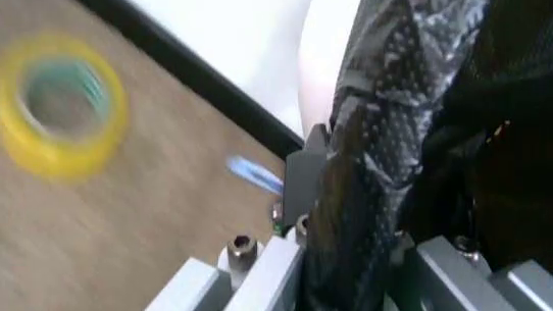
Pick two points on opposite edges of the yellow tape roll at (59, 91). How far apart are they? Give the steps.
Actual size ~ 16.2 cm
Edge pixels: (59, 36), (59, 176)
Apparent size = 176 - 36 = 140 px
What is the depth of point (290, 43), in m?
0.47
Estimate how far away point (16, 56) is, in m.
0.38
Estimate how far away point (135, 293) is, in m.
0.38
